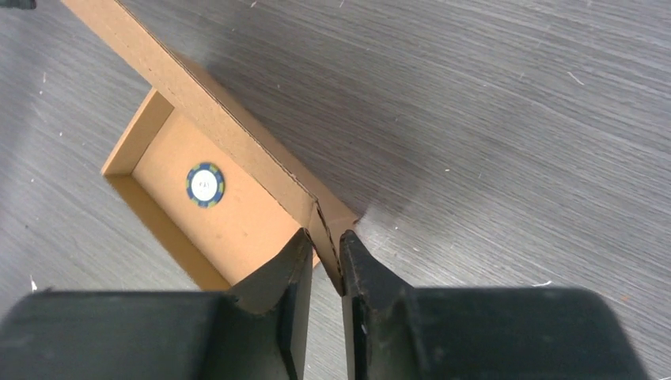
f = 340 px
Between pixel (518,51) and pixel (293,82), the one that lies farther from the camera is pixel (293,82).
Between pixel (441,209) and pixel (522,293), the one that lies farther from the camera is pixel (441,209).
The estimated depth of pixel (594,172) from the camera is 22cm.
